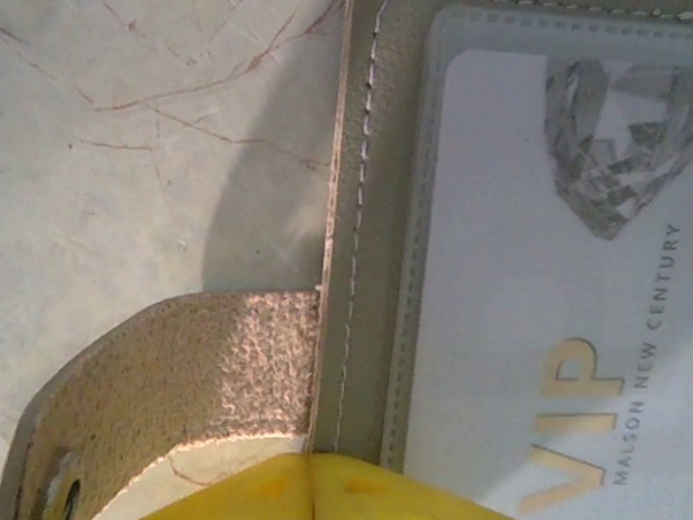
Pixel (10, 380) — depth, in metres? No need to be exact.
0.08 m
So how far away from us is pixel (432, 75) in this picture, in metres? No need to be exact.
0.07 m
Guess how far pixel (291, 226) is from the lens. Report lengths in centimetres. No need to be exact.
8 cm
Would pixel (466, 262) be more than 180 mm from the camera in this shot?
no
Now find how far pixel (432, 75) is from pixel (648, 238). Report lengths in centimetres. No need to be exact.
4 cm
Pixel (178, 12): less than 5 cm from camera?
no
